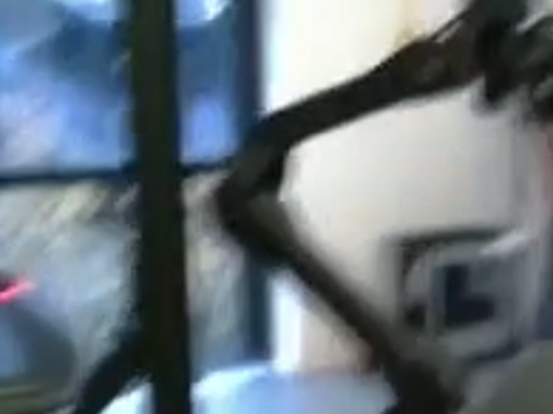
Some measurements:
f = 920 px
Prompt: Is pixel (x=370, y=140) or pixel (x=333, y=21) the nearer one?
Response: pixel (x=333, y=21)

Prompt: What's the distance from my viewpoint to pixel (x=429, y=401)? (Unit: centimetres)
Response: 85

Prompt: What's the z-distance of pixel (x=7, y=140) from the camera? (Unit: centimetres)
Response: 232

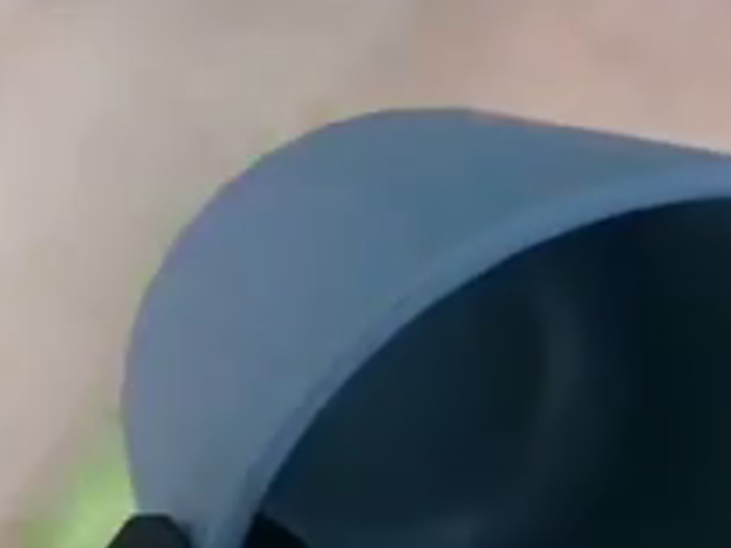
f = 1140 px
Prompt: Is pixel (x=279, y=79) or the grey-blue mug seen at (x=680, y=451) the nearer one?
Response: grey-blue mug seen at (x=680, y=451)

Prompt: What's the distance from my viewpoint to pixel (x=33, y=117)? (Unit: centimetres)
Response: 34

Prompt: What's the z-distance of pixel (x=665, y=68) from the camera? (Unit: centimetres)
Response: 39

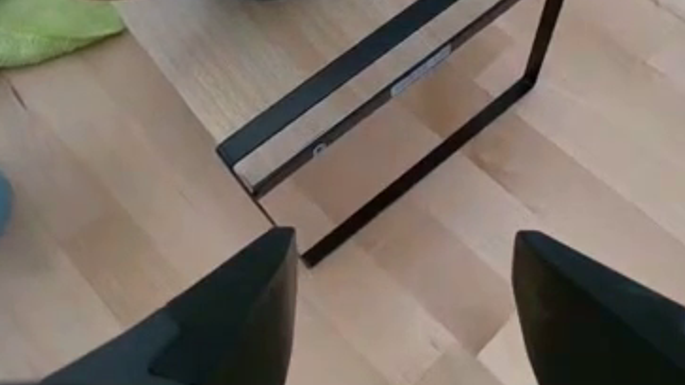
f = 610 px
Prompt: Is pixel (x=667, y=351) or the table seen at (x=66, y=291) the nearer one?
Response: pixel (x=667, y=351)

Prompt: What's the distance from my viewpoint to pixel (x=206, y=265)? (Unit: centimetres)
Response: 41

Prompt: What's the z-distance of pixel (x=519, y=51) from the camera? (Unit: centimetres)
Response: 43

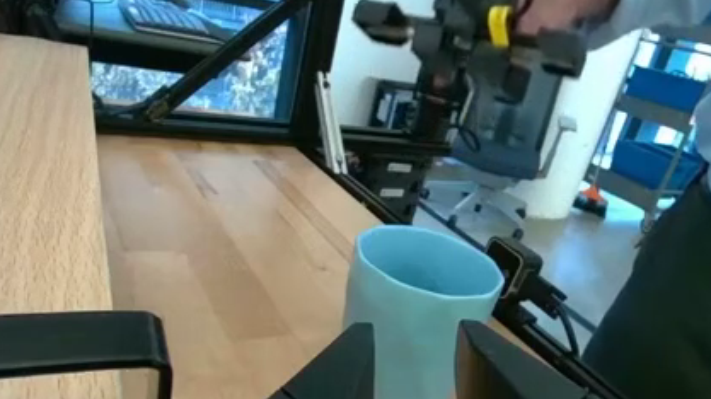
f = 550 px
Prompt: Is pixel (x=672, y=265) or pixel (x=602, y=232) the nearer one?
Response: pixel (x=672, y=265)

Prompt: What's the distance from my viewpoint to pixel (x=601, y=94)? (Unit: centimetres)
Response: 303

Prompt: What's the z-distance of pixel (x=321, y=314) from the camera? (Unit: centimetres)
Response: 42

